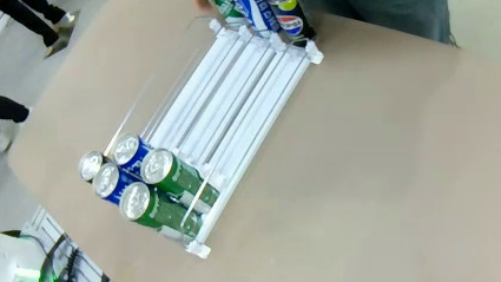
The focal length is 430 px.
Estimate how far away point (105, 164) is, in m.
0.576
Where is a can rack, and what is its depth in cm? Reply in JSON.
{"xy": [215, 117], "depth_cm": 71.6}
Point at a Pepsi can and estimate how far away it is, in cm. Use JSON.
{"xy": [262, 11], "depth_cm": 69.2}
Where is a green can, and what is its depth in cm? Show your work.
Position in the image: (144, 205)
Opposite edges: (153, 228), (168, 198)
Apparent span = √((168 − 153)² + (228 − 198)²) = 34 px
True span ≈ 4.5 cm
Depth = focal length × true span ÷ apparent span = 430 × 4.5 ÷ 34 = 56.9 cm
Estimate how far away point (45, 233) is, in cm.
97.7
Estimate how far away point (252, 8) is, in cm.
68.5
